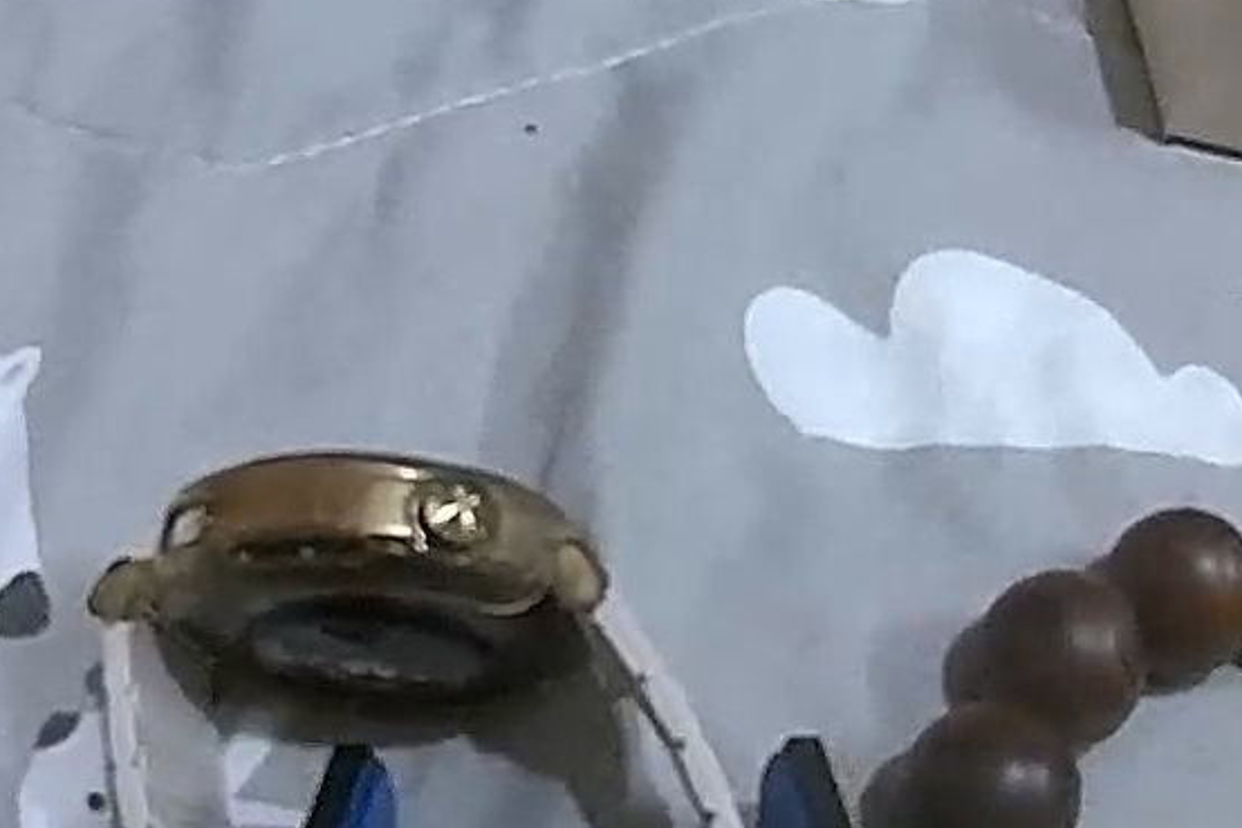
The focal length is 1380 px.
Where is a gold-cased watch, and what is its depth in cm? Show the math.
Pixel: (371, 577)
Edge pixels: (158, 547), (595, 610)
Span in pixels = sqrt((595 - 158)**2 + (610 - 547)**2) = 442 px
Physical span ~ 4.0 cm
Distance = focal length * physical span / span in pixels = 1380 * 4.0 / 442 = 12.5 cm
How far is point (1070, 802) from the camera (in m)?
0.126
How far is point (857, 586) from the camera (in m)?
0.154
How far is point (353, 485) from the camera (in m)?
0.115
